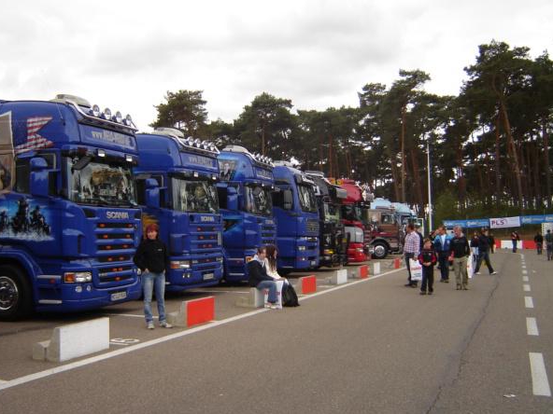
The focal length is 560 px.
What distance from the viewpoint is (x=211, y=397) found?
5.29m

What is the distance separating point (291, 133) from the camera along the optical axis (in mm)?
57760

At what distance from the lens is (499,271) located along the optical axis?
22.8 m

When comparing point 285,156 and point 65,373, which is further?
point 285,156

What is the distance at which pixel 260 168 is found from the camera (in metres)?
17.1

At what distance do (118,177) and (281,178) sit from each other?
9554 millimetres

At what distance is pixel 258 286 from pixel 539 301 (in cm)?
646

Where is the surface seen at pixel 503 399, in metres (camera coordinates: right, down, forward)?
(2.12, 1.80, 5.23)

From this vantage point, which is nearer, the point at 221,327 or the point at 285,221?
the point at 221,327

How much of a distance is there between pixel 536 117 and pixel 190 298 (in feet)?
165

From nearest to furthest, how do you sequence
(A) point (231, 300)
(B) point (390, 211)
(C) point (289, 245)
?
(A) point (231, 300), (C) point (289, 245), (B) point (390, 211)

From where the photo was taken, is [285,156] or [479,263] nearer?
[479,263]

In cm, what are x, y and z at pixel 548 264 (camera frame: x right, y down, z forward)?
(1360, 287, 2800)

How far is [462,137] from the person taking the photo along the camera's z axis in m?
63.5

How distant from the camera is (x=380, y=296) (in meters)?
14.2

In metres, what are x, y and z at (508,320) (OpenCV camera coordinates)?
(4.19, 2.05, 10.11)

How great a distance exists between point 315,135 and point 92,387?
59.3 metres

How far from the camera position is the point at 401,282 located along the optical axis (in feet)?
60.4

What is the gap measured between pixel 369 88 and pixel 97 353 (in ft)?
207

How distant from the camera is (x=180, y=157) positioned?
13.0m

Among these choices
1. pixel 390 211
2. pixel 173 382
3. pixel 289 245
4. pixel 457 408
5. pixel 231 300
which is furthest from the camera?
pixel 390 211

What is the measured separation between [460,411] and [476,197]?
6710cm

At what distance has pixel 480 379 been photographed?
596 centimetres
